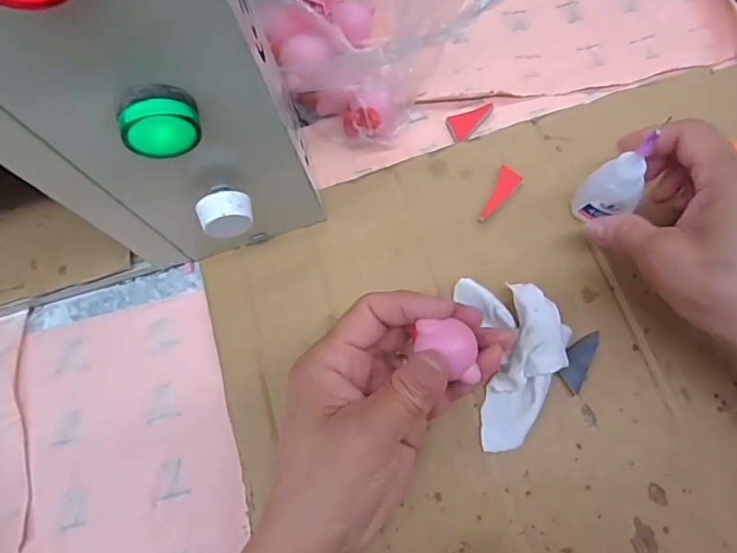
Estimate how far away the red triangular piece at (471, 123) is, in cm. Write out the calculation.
Opposite edges: (445, 123), (493, 106)
Real size ≈ 3.5 cm
Apparent size = √((493 - 445)² + (123 - 106)²) = 51 px
Focal length ≈ 530 px
Distance from the camera = focal length · real size / apparent size = 530 · 3.5 / 51 = 36.4 cm
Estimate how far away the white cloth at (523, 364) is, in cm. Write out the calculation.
Opposite edges: (470, 278), (504, 451)
Real size ≈ 9.8 cm
Apparent size = √((504 - 470)² + (451 - 278)²) = 176 px
Distance from the camera = focal length · real size / apparent size = 530 · 9.8 / 176 = 29.5 cm
